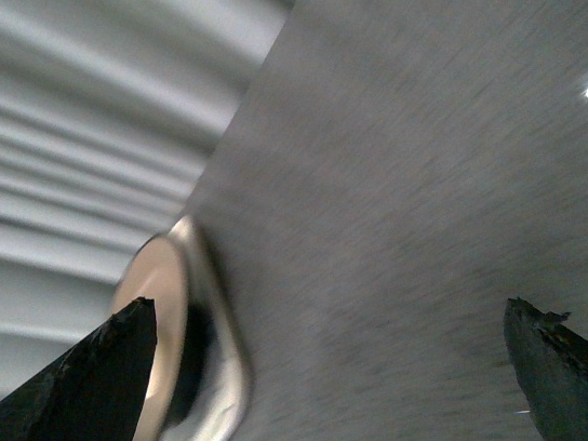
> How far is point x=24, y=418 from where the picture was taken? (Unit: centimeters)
6.3 centimeters.
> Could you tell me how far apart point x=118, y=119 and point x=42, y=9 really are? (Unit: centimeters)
12.2 centimeters.
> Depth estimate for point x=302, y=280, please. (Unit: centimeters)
31.3 centimeters.
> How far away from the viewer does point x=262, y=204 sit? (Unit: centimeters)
39.4 centimeters.
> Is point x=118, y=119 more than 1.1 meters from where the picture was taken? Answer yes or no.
No.
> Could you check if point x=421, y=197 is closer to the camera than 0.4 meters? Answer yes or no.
Yes.
